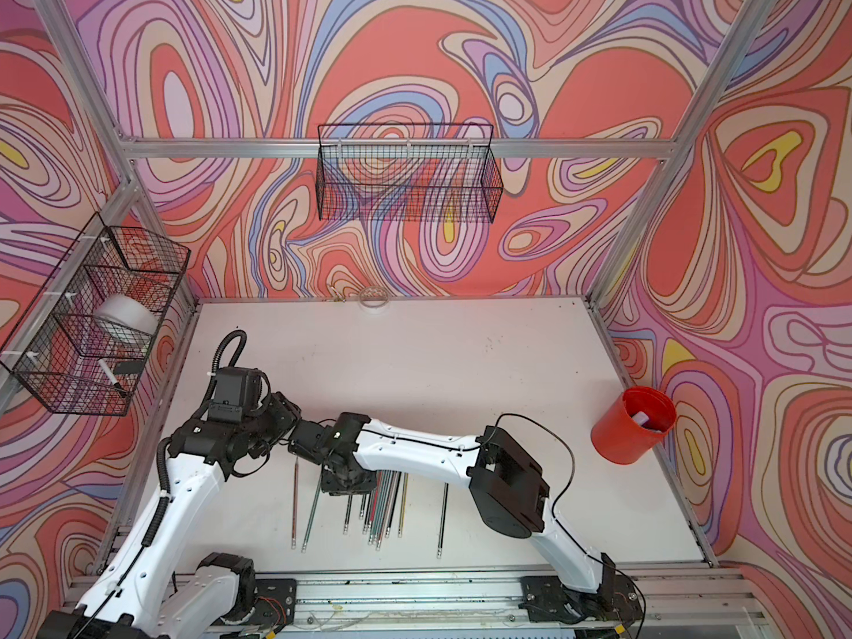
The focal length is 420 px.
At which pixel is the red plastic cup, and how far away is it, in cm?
(640, 418), 90.6 cm
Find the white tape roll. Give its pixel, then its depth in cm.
(128, 311), 75.2 cm
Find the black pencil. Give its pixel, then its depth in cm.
(440, 543), 81.4 cm
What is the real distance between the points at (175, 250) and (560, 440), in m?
0.793
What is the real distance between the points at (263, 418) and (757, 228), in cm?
90.3
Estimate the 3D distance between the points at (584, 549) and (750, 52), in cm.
90.6
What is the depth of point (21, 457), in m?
0.677
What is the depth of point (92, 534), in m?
0.828
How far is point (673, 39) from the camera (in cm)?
78.4
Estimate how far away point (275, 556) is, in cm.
83.1
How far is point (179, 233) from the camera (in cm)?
109.1
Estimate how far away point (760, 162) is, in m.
0.728
